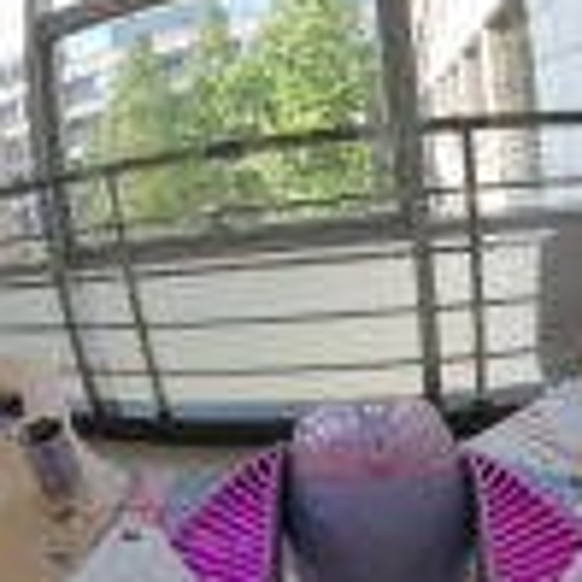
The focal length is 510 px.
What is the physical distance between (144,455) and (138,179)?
1141mm

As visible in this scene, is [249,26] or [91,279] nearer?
[249,26]

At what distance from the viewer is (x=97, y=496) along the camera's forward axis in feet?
1.933

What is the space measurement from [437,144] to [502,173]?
24.8 centimetres

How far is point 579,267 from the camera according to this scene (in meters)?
1.226

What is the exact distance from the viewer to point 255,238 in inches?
74.23

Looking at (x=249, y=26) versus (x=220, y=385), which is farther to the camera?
(x=220, y=385)

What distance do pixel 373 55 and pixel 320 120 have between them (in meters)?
0.295

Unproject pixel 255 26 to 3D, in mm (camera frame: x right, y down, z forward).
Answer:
(-156, -948, 1689)

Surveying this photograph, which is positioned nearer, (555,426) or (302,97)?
(555,426)

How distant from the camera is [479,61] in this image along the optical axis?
1783mm

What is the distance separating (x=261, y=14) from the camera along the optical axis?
1.674m

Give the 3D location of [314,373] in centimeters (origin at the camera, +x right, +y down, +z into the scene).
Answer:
(8.5, 31.5, 195.5)

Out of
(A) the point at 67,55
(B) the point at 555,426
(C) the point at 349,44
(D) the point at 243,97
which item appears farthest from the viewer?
(A) the point at 67,55

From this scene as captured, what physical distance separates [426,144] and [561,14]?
1201mm

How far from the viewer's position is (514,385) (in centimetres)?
176.2

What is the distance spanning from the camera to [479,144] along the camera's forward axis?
5.162 feet

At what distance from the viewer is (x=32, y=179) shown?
1.979m

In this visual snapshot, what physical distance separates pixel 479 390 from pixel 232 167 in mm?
1205

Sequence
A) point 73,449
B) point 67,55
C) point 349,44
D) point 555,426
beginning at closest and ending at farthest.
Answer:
point 555,426 < point 73,449 < point 349,44 < point 67,55

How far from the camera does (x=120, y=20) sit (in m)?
1.795

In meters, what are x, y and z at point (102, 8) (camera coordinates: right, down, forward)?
(-0.818, -1.123, 1.777)

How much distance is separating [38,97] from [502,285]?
2.028m
